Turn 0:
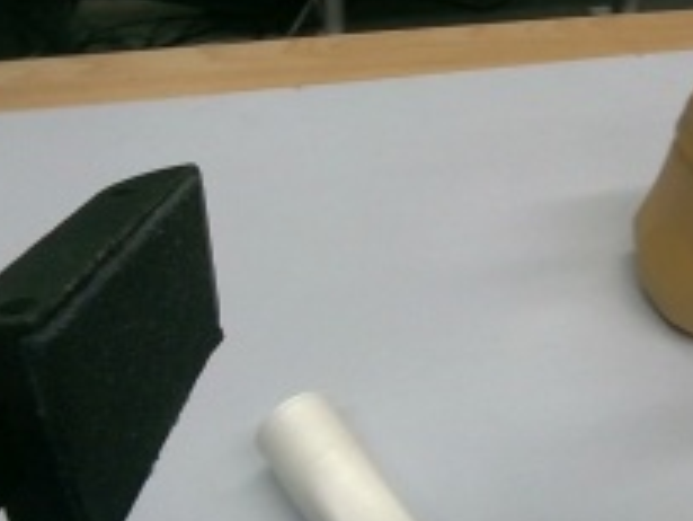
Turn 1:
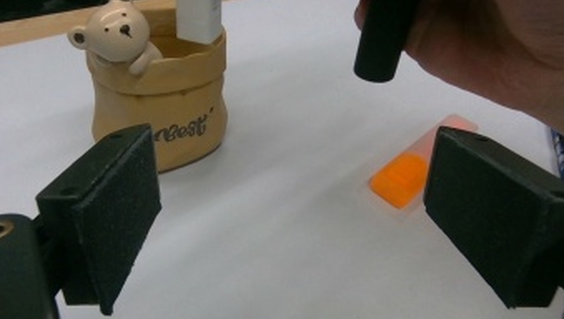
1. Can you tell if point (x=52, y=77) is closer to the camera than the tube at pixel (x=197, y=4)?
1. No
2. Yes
1
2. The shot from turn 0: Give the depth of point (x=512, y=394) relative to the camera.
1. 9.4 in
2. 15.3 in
1
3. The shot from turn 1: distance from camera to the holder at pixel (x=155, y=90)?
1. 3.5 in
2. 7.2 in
2
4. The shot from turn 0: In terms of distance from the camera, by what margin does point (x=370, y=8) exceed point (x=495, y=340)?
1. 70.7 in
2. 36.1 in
1
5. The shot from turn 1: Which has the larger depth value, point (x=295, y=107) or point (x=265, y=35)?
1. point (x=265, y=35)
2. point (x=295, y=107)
1
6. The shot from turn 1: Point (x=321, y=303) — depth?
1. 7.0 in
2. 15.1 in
1
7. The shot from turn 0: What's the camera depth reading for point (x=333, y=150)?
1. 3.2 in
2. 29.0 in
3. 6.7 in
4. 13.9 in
4
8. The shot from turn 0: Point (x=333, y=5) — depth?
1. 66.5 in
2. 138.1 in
1
